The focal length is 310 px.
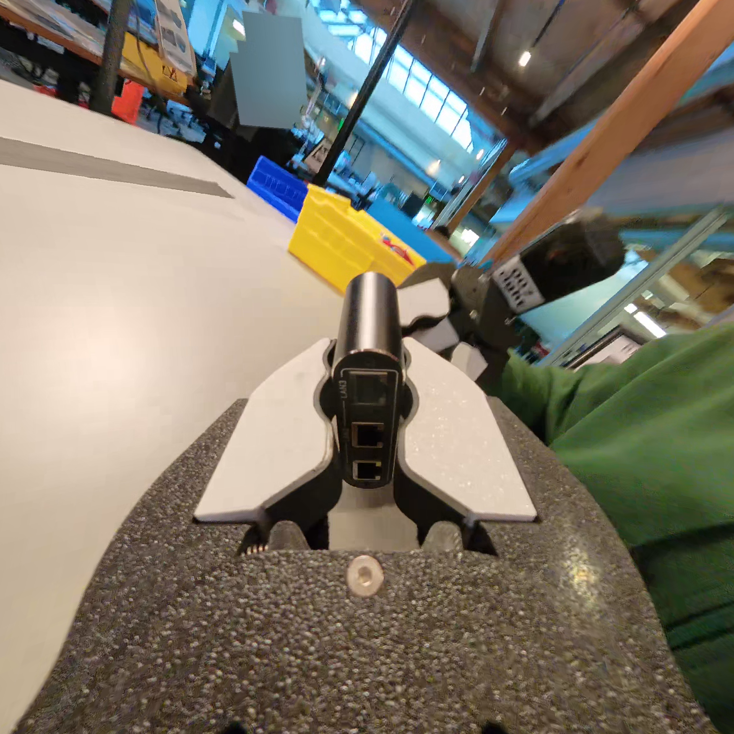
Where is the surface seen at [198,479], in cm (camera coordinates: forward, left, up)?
(6.9, 3.8, -2.5)

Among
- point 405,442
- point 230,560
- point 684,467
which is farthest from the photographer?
point 684,467

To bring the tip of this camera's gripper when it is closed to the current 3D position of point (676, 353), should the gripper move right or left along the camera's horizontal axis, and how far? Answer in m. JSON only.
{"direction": "right", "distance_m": 0.299}

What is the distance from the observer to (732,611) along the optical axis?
17.3 cm

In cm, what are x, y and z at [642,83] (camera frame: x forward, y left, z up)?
(130.2, -116.5, 119.7)

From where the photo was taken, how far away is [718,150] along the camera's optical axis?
2.672 m

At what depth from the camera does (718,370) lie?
0.266 m

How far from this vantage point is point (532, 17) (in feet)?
11.463

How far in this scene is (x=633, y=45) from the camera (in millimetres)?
2951

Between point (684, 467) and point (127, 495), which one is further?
point (684, 467)

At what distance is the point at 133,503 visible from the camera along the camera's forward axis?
0.133 m

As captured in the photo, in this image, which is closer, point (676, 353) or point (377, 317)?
point (377, 317)

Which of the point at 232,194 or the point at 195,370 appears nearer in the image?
the point at 195,370

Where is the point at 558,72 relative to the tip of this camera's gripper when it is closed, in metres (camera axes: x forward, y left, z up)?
(3.792, -2.450, 3.759)

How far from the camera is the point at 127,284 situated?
229mm

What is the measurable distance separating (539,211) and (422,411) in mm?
1858

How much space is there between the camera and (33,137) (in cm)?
30.5

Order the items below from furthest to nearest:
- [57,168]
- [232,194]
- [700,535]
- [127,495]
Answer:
[232,194], [57,168], [700,535], [127,495]

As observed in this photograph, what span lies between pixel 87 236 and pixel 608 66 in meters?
5.215

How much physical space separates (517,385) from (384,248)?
271 millimetres

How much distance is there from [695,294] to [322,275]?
207.29 inches

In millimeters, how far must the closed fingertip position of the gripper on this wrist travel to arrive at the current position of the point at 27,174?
337

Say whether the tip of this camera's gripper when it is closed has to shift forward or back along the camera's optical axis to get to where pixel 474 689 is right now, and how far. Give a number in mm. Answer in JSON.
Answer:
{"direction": "back", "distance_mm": 104}

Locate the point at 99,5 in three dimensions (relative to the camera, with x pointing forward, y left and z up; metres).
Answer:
(3.280, 2.848, 3.850)

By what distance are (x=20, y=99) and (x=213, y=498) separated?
56.5cm

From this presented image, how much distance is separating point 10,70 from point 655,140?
6.316 m

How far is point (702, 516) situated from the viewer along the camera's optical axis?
7.91 inches
